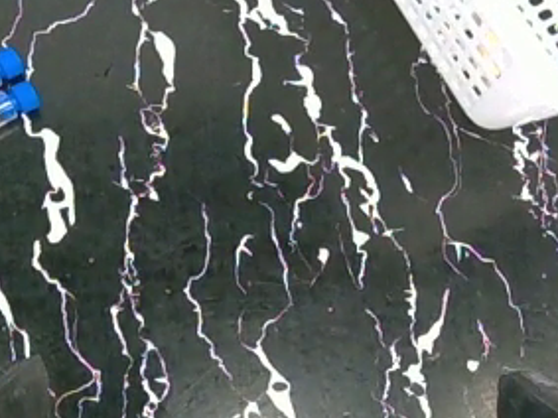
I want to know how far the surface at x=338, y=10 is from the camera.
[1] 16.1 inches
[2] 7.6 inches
1
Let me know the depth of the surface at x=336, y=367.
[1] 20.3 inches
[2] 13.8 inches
2
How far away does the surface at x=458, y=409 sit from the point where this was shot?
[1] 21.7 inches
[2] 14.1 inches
2
